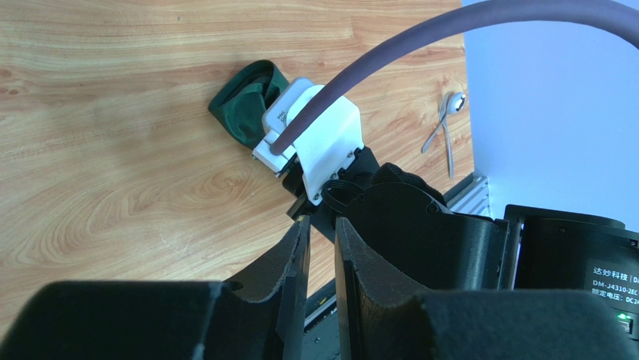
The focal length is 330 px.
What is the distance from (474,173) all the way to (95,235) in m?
0.716

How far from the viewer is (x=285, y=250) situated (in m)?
0.100

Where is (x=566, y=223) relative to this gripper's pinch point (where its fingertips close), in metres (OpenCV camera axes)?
(0.126, 0.002, 0.016)

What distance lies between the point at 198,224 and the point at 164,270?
0.153ft

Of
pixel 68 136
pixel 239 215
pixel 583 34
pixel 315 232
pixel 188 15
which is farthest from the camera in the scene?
pixel 583 34

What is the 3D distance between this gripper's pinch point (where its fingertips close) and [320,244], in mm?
257

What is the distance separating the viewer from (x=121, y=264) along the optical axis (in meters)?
0.250

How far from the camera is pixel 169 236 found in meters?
0.274

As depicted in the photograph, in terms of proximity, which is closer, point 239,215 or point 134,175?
point 134,175

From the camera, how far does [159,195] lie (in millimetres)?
266

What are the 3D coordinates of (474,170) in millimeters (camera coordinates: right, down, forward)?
(332, -28, 716)

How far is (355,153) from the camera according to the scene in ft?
0.788

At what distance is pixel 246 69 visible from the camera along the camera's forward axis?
311 mm

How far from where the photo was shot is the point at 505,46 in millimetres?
617

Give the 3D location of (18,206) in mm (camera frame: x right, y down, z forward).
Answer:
(-197, 15, 207)

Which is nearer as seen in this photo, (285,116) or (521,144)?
(285,116)

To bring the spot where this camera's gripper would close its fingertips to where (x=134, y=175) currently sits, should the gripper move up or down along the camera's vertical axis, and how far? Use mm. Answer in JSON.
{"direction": "up", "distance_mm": 25}

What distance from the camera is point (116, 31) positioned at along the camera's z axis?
23.8 centimetres

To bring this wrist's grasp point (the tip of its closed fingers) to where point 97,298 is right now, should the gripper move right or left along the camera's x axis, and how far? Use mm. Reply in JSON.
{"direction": "left", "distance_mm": 22}

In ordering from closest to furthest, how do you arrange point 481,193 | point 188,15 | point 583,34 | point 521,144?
point 188,15, point 583,34, point 521,144, point 481,193

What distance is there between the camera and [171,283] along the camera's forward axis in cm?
3.3

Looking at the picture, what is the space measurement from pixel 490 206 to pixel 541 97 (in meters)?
0.285

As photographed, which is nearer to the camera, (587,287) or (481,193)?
(587,287)

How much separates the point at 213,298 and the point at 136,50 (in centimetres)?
27.8

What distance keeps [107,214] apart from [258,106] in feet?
0.497

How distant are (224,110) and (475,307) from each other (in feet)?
0.928

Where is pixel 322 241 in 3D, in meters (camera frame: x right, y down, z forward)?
(-0.002, 0.072, 0.401)
